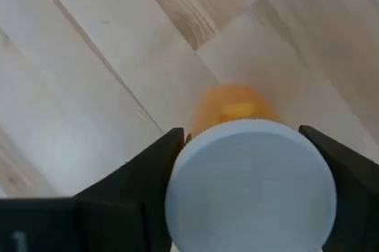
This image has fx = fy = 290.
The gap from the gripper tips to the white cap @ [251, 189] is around 4.0 centimeters.
